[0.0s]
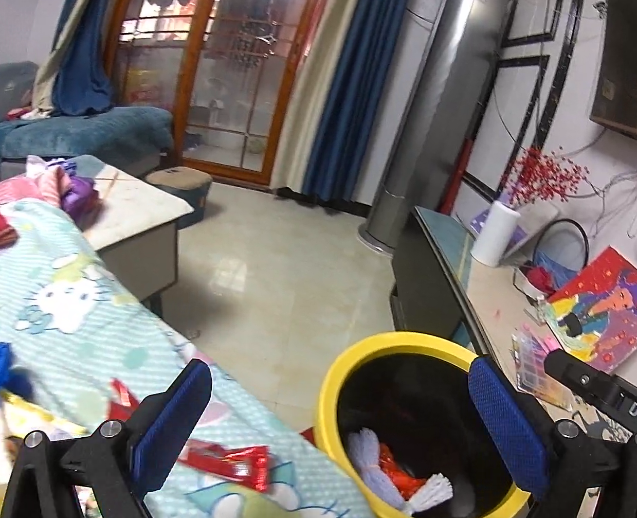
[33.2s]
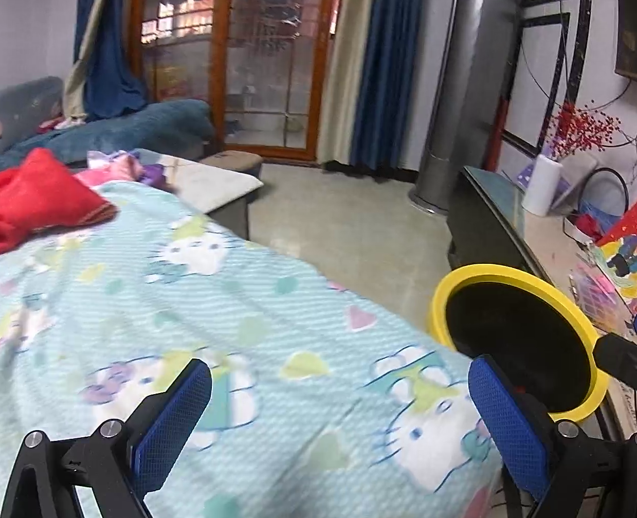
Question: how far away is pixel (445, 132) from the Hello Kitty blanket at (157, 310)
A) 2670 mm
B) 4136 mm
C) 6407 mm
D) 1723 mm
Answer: D)

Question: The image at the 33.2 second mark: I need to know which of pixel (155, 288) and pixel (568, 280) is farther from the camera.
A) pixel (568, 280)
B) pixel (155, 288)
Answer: A)

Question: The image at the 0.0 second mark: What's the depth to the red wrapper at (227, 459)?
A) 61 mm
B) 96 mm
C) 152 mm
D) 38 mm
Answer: C)

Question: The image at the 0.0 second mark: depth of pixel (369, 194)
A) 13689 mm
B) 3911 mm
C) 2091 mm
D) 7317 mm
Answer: C)

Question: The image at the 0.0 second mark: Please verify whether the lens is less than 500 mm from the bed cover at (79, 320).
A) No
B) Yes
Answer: B)

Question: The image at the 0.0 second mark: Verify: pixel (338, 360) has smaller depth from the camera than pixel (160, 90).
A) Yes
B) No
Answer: A)

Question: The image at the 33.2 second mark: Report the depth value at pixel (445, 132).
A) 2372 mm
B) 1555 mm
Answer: B)

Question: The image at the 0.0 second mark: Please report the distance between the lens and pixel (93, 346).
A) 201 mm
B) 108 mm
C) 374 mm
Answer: A)

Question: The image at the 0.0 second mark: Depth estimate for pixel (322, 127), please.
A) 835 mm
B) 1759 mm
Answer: B)

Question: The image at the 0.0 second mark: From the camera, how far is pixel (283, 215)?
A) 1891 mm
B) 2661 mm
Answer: A)

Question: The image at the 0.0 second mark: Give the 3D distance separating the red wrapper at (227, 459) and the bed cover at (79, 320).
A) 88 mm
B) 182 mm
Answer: B)

